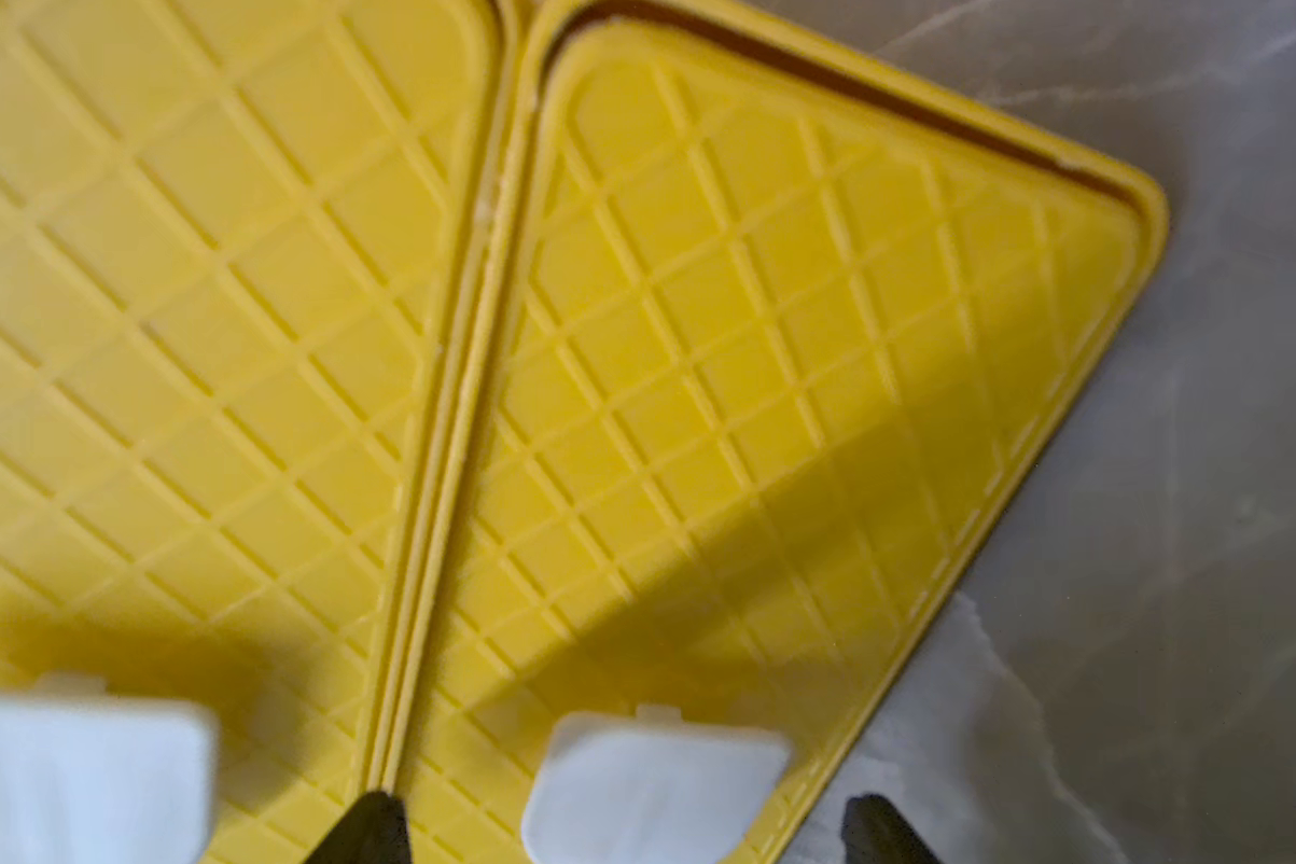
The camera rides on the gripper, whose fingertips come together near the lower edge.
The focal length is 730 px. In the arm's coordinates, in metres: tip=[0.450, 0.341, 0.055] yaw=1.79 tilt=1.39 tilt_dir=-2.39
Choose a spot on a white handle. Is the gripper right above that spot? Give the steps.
White handle: at (653, 798)
Going straight down, the gripper lands at: (608, 831)
Error right in the picture ≈ 0.004 m
Error up in the picture ≈ 0.003 m
Picture right, in the arm's axes = (cos(yaw), sin(yaw)) = (cos(1.79), sin(1.79)) = (-0.217, 0.976)
Picture up, in the arm's axes = (-sin(yaw), cos(yaw)) = (-0.976, -0.217)
Move = error right × picture right + error up × picture up = 0.004 × (-0.217, 0.976) + 0.003 × (-0.976, -0.217) = (-0.004, 0.003) m
Target = tip + move = (0.450, 0.341) + (-0.004, 0.003) = (0.446, 0.344) m
Length of the move = √((-0.004)² + 0.003²) = 0.005 m
Lined up (within 0.02 m)? 0.005 < 0.02, so yes
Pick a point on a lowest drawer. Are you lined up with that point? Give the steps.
Lowest drawer: at (782, 330)
Going straight down, the gripper lands at: (608, 831)
Error right in the picture ≈ 0.051 m
Error up in the picture ≈ 0.040 m
Picture right, in the arm's axes = (cos(yaw), sin(yaw)) = (cos(1.79), sin(1.79)) = (-0.217, 0.976)
Picture up, in the arm's axes = (-sin(yaw), cos(yaw)) = (-0.976, -0.217)
Move = error right × picture right + error up × picture up = 0.051 × (-0.217, 0.976) + 0.040 × (-0.976, -0.217) = (-0.050, 0.041) m
Target = tip + move = (0.450, 0.341) + (-0.050, 0.041) = (0.400, 0.382) m
Length of the move = √((-0.050)² + 0.041²) = 0.065 m
Lined up (within 0.02 m)? 0.065 ≥ 0.02, so no
